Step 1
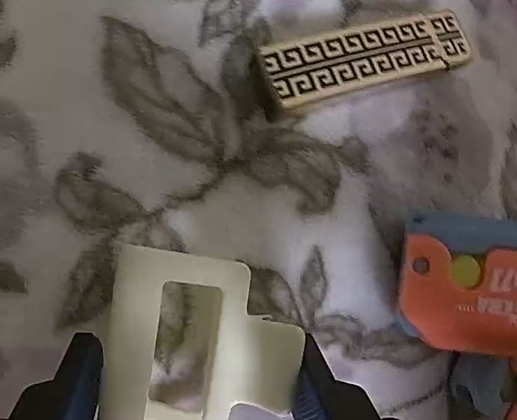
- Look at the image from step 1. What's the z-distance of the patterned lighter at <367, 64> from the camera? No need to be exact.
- 13 cm.
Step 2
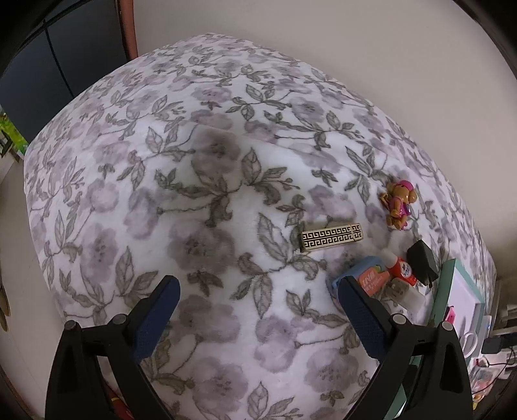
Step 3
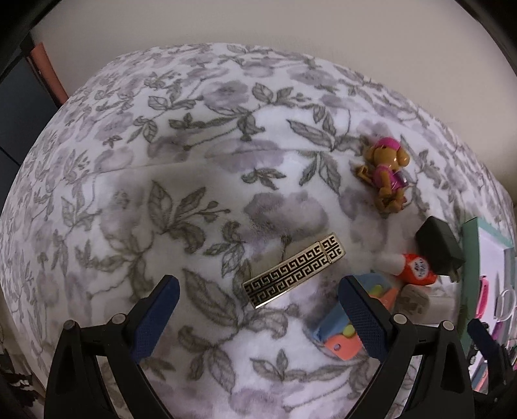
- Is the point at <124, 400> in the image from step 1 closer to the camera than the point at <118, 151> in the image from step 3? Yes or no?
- Yes.
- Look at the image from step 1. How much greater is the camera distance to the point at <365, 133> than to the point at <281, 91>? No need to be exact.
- 2 cm.
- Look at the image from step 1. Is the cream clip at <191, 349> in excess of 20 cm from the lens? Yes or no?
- No.
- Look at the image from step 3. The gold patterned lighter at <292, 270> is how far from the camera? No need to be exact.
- 13 cm.
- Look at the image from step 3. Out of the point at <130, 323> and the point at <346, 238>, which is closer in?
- The point at <130, 323>.
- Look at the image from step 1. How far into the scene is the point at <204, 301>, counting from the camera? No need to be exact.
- 12 cm.
